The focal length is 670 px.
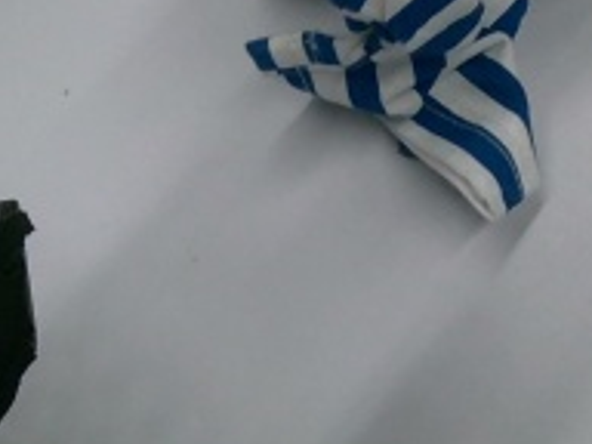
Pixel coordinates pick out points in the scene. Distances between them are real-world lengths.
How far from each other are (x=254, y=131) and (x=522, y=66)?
0.08 meters

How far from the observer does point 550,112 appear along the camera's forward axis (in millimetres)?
193

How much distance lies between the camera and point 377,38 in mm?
158

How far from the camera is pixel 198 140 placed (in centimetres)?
20.5

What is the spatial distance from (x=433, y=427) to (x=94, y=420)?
0.286 feet

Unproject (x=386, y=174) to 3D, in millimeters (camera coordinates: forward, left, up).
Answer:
(192, -26, 14)

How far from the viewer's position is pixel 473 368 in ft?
0.55

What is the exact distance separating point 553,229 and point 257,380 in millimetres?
89

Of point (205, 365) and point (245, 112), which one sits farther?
point (245, 112)

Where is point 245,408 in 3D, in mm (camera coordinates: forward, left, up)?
(172, 13, -48)

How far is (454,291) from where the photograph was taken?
176 millimetres

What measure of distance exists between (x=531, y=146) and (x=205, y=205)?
0.09 m

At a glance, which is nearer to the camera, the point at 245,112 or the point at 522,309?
the point at 522,309

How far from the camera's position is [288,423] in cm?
16.9

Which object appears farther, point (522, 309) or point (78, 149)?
point (78, 149)

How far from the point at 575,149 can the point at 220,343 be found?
11.2 centimetres

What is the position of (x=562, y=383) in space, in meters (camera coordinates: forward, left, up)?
(0.164, -0.066, -0.040)

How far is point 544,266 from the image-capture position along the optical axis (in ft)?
0.58

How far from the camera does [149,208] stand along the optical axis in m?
0.20

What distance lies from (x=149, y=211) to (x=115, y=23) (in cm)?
7.3

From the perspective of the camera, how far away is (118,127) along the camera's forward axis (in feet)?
0.69
